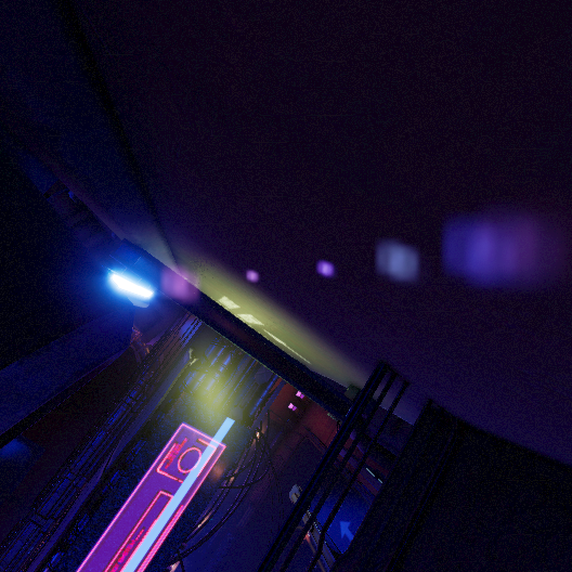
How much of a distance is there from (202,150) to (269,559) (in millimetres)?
3624

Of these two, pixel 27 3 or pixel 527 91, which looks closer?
pixel 527 91

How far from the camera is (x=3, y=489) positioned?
1705 inches

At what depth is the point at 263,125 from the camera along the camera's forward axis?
1.31 metres

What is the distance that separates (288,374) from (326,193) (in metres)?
5.20

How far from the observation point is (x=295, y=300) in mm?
3797

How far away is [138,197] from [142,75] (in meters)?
2.39

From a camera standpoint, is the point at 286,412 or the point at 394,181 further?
the point at 286,412

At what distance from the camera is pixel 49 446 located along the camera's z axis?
44606mm

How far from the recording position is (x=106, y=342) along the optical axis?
2362 millimetres

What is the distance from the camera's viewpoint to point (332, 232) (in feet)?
5.79

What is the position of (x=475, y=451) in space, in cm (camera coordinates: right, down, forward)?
(198, 172, 371)

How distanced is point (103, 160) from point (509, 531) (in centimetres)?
454

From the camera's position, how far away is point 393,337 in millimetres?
2719

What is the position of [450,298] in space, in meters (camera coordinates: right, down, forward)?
(0.76, 0.05, 1.61)

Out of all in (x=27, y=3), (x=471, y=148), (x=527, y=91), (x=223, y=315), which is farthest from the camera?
(x=223, y=315)

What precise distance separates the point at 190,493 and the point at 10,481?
43120 mm

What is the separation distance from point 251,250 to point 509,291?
2.14 m

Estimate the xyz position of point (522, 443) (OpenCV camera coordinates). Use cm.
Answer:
(209, 138, 313)

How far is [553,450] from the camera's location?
273cm

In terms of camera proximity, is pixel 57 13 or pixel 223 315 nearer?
pixel 57 13

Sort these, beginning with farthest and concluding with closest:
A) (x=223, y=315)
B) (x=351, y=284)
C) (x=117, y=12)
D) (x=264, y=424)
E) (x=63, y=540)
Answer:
(x=264, y=424) > (x=63, y=540) > (x=223, y=315) > (x=351, y=284) > (x=117, y=12)

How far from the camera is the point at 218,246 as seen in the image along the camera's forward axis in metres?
3.80
